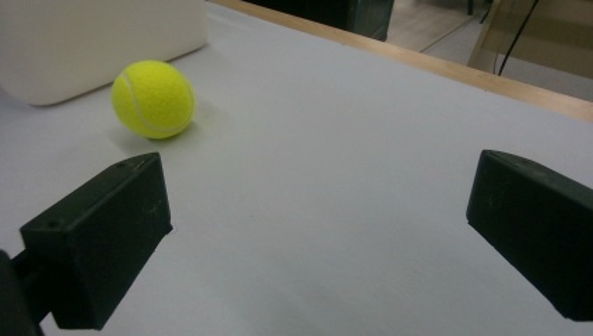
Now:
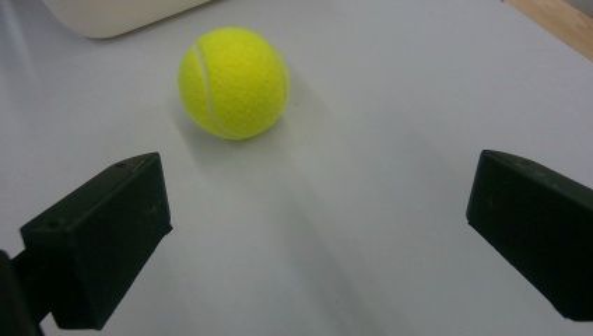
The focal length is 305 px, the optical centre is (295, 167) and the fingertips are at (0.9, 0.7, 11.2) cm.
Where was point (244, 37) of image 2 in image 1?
[155, 62]
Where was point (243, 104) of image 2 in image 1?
[159, 99]
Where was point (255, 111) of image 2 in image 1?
[169, 104]
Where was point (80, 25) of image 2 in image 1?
[30, 93]
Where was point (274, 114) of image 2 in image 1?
[186, 109]
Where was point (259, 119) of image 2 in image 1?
[174, 111]
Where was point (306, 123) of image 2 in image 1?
[216, 125]
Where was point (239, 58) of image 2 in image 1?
[153, 72]
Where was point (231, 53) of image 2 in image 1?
[147, 70]
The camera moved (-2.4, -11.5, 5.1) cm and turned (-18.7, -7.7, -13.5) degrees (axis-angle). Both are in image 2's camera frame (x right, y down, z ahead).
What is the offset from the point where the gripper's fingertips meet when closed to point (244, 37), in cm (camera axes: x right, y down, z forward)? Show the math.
In image 1: (155, 62)
Lens distortion: small
With the camera's turn undone = (155, 62) rotated by (18.7, 7.7, 13.5) degrees = (224, -91)
Shift in y = -91 - 37 = -128 px
Pixels from centre = -91 - 167 = -258 px
Depth = (focal length * move down - pixels from centre * move ahead) / shift = (305 * (-11.5) - (-258) * 5.1) / (-128) = (-3507.5 - (-1315.8)) / (-128) = -2191.7 / (-128) = 17.1 cm
Right of the camera = (x - centre x) * depth / focal length = (244 - 295) * 17.1 / 305 = -2.9 cm
Down from the camera = (y - centre y) * depth / focal length = (37 - 167) * 17.1 / 305 = -7.3 cm
From the fingertips = (right, down, depth) - fingertips = (-2.9, -7.3, 17.1) - (0.9, 0.7, 11.2) = (-3.8, -8.0, 5.9) cm
Between the fingers? no
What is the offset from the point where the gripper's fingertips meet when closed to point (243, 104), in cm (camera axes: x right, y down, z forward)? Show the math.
In image 1: (159, 99)
Lens distortion: small
With the camera's turn undone = (159, 99) rotated by (18.7, 7.7, 13.5) degrees = (222, -41)
Shift in y = -41 - 104 = -145 px
Pixels from centre = -41 - 167 = -208 px
Depth = (focal length * move down - pixels from centre * move ahead) / shift = (305 * (-11.5) - (-208) * 5.1) / (-145) = (-3507.5 - (-1060.8)) / (-145) = -2446.7 / (-145) = 16.9 cm
Right of the camera = (x - centre x) * depth / focal length = (243 - 295) * 16.9 / 305 = -2.9 cm
Down from the camera = (y - centre y) * depth / focal length = (104 - 167) * 16.9 / 305 = -3.5 cm
From the fingertips = (right, down, depth) - fingertips = (-2.9, -3.5, 16.9) - (0.9, 0.7, 11.2) = (-3.8, -4.2, 5.7) cm
Between the fingers? no
